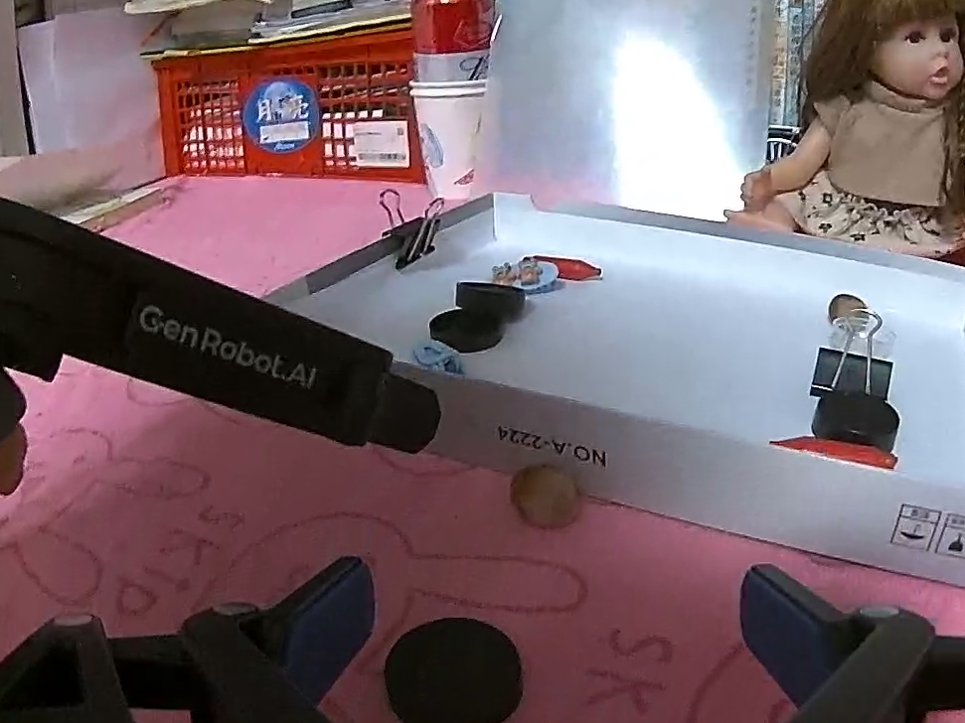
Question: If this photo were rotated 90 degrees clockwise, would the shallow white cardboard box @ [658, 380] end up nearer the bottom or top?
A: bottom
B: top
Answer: A

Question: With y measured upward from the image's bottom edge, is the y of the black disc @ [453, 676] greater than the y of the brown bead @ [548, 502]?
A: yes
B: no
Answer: B

